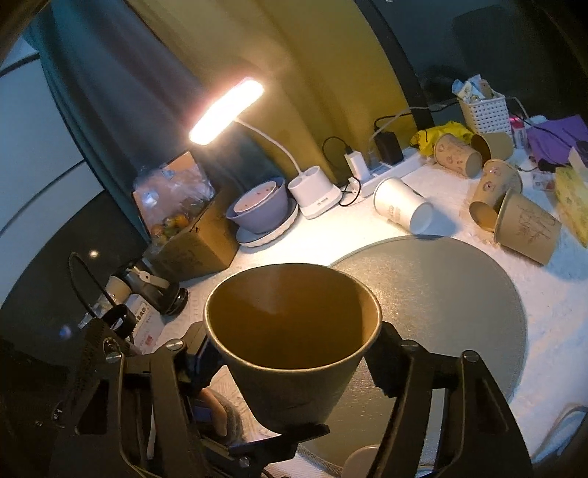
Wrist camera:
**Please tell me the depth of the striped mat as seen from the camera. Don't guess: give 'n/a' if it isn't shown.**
n/a

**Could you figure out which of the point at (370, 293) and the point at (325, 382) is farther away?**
The more distant is the point at (370, 293).

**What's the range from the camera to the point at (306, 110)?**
That's 43.9 centimetres.

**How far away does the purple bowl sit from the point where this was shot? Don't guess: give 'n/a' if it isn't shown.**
47.6 centimetres, roughly.

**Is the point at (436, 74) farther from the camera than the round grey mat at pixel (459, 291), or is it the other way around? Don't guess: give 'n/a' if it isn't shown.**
The point at (436, 74), by depth.

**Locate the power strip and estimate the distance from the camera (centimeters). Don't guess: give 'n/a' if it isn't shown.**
(386, 169), 44.1 centimetres

